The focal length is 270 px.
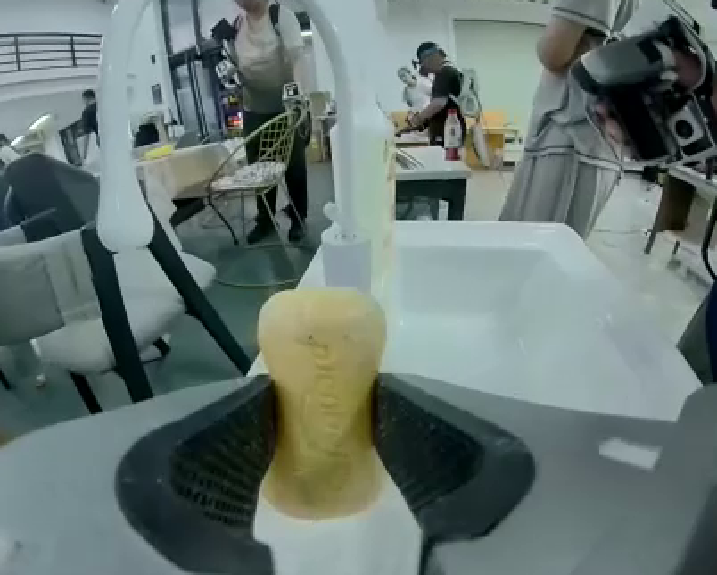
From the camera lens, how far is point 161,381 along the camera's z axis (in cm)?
76.5

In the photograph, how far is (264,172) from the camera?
110.9 centimetres

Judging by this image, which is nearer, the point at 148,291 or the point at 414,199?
the point at 148,291

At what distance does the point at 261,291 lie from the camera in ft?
4.073

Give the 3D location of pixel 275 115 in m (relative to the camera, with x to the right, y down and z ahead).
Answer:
(-0.424, -0.915, 1.203)

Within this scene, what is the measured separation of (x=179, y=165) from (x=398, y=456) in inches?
51.53

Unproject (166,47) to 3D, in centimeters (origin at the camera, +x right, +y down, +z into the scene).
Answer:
(-361.0, -460.1, 312.5)

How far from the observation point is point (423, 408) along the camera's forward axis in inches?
2.93

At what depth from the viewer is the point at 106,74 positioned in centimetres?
6.3

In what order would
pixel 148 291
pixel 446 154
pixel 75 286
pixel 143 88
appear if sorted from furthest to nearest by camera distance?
pixel 143 88 → pixel 446 154 → pixel 148 291 → pixel 75 286

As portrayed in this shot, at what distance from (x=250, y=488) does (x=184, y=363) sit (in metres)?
0.968

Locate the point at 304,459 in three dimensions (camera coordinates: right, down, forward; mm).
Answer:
(-19, 66, 95)

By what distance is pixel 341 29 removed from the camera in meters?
0.168

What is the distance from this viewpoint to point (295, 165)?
1426 millimetres

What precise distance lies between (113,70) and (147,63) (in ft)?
21.104

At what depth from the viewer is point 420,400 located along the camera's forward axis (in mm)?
79

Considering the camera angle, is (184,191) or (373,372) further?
(184,191)

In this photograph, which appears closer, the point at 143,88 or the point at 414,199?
the point at 414,199

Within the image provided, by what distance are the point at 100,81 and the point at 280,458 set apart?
181mm

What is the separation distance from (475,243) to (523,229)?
4.54 inches

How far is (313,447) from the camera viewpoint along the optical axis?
0.095 metres

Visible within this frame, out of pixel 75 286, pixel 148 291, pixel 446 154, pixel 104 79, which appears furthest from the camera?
pixel 446 154
